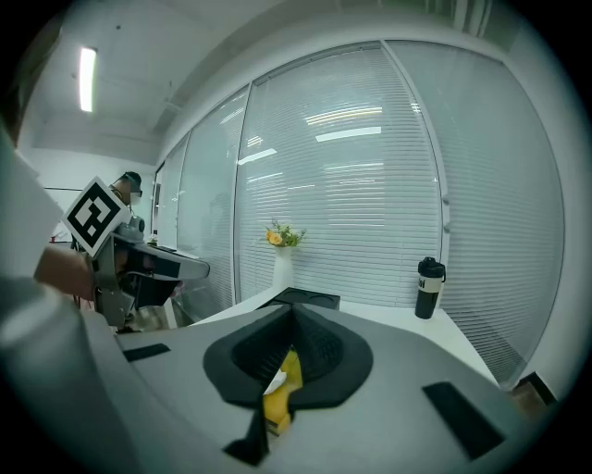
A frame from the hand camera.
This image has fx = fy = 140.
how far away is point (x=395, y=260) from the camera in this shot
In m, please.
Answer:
0.470 meters or so.
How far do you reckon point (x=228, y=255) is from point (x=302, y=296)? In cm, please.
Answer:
They're about 65.7 centimeters apart.
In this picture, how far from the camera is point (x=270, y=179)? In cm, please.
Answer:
Around 73.4 centimeters.
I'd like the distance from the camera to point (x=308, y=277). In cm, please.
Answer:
Around 63.5 centimeters.
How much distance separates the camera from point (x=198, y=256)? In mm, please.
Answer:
It's roughly 1094 millimeters from the lens.
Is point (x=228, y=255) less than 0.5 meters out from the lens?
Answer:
No.
